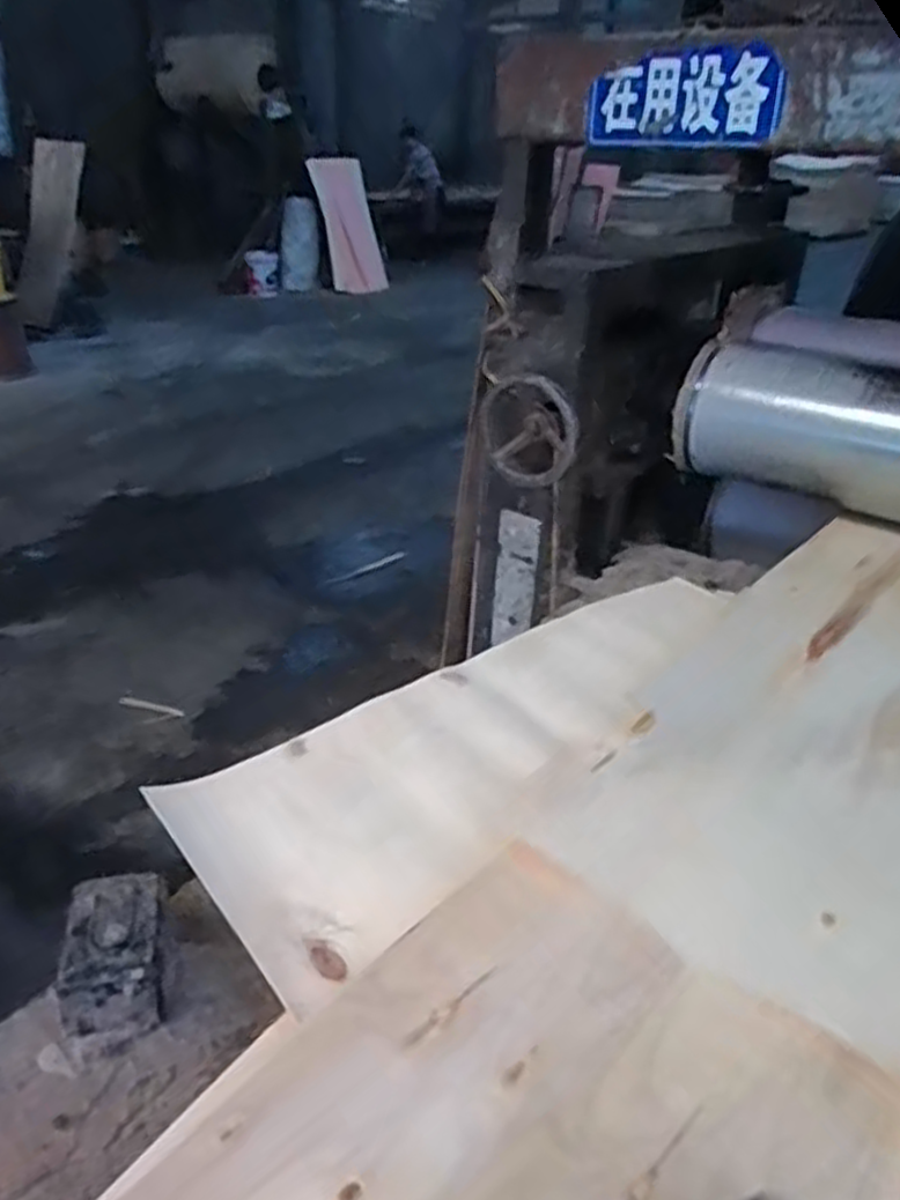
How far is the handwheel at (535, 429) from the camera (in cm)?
125.1
